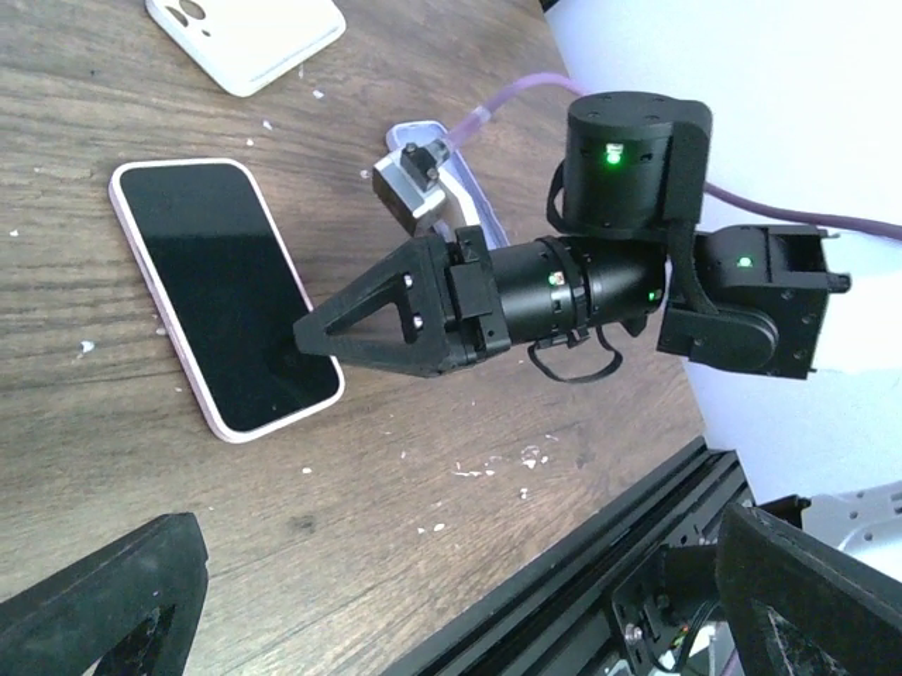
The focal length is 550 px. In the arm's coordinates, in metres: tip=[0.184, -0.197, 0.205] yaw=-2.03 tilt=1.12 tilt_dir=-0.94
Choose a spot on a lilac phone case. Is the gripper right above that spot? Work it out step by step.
Lilac phone case: at (424, 127)
Spot straight below the gripper: (123, 595)
Gap right in the image ~ 0.142 m
Gap up in the image ~ 0.377 m
Image right, in the arm's axes = (cos(yaw), sin(yaw)) = (cos(-2.03), sin(-2.03)) = (-0.443, -0.896)
Image up, in the arm's axes = (-sin(yaw), cos(yaw)) = (0.896, -0.443)
Move = gap right * image right + gap up * image up = 0.142 * (-0.443, -0.896) + 0.377 * (0.896, -0.443) = (0.275, -0.294) m
Goal = tip + move = (0.184, -0.197) + (0.275, -0.294) = (0.459, -0.491) m
Distance to move = sqrt(0.275**2 + (-0.294)**2) = 0.403 m
Lined up (within 0.02 m)? 0.403 >= 0.02, so no
